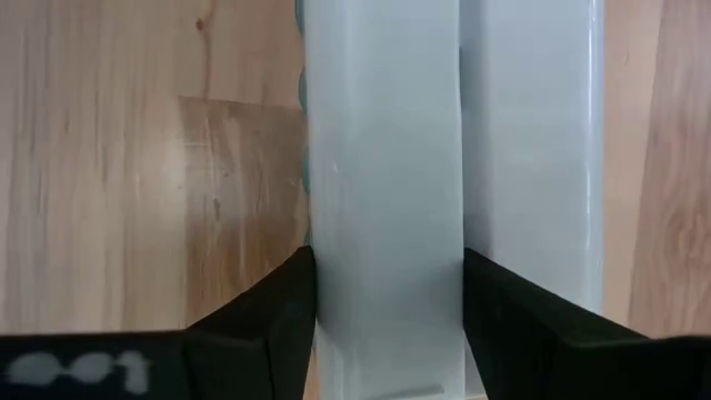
Give me the range from the camera to the tray seen at (383, 223).
Options: 40 mm | 87 mm
-> 87 mm
The spot at (102, 110) is how far from the camera?
Options: 148 mm | 105 mm
-> 105 mm
Distance of the spot at (204, 50) from the lens?
Options: 74 mm | 107 mm | 152 mm
-> 107 mm
How far do you reckon the spot at (240, 160) is from the spot at (102, 110)?
Options: 79 mm | 150 mm | 42 mm
-> 42 mm
How far do you reckon the spot at (166, 185) is from the tray seen at (383, 223)?
Options: 27 mm | 44 mm | 70 mm
-> 70 mm
Q: distance between the spot at (309, 28) and the spot at (173, 155)?
Options: 56 mm | 28 mm | 7 mm | 14 mm
-> 56 mm
From the camera's point of view, how much farther is the spot at (173, 155) than the spot at (397, 45) (mm)?
-> 22 mm
